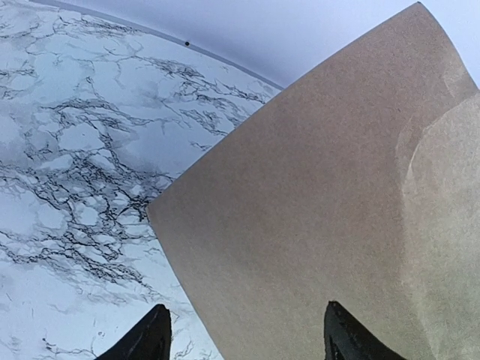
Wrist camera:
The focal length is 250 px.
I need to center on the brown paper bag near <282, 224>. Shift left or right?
Right, no doubt.
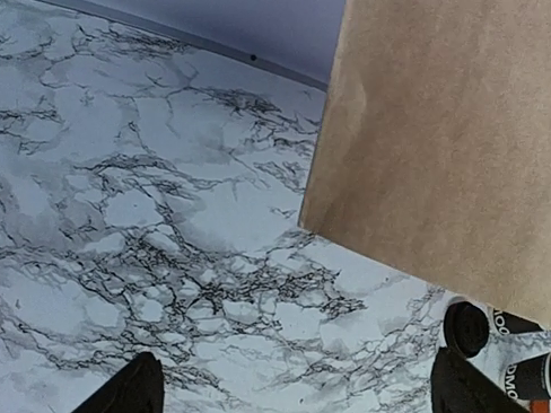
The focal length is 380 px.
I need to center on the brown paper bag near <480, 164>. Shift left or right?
Right, no doubt.
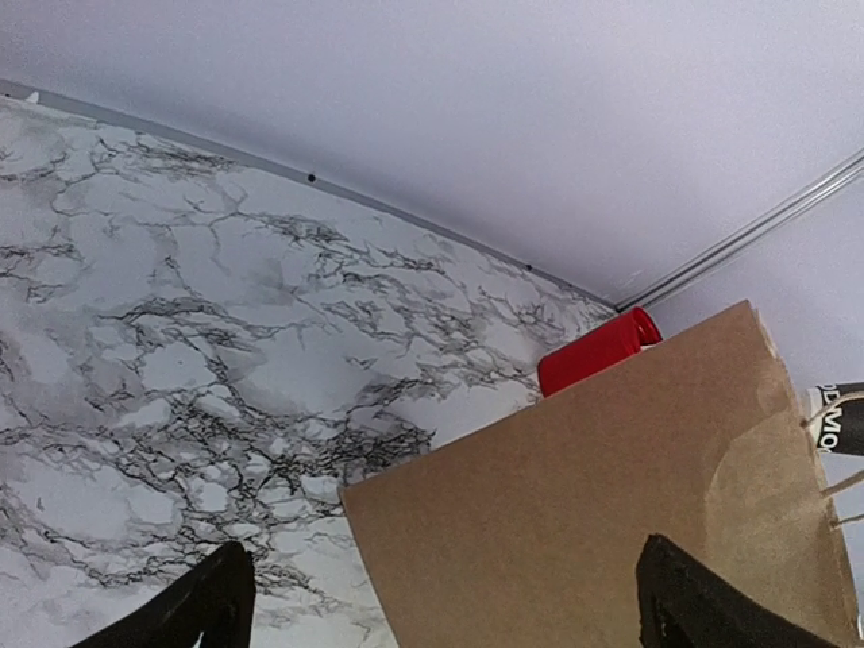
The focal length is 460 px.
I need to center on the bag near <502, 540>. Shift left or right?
Right, no doubt.
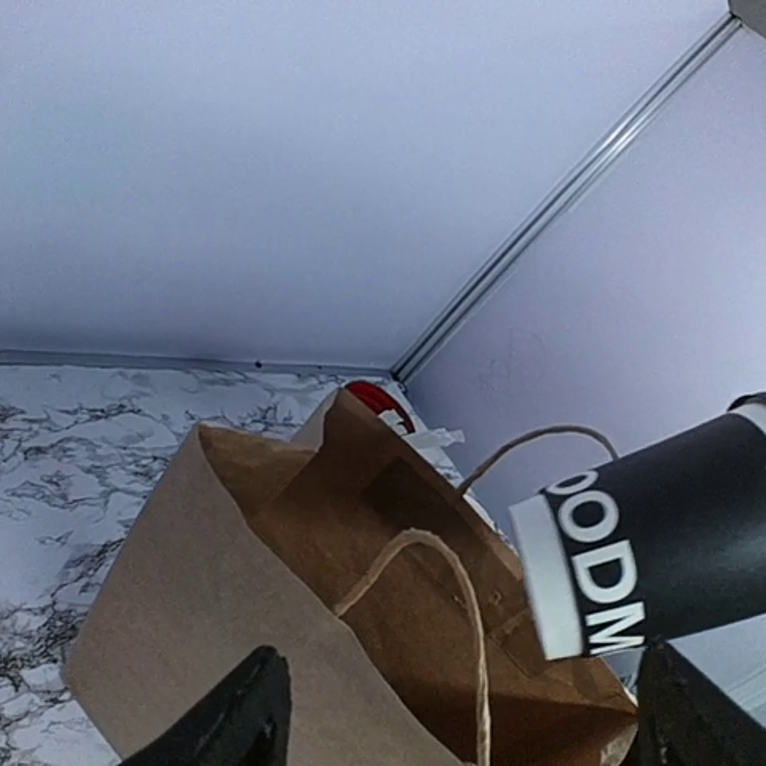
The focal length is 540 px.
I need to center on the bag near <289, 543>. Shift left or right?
Left, no doubt.
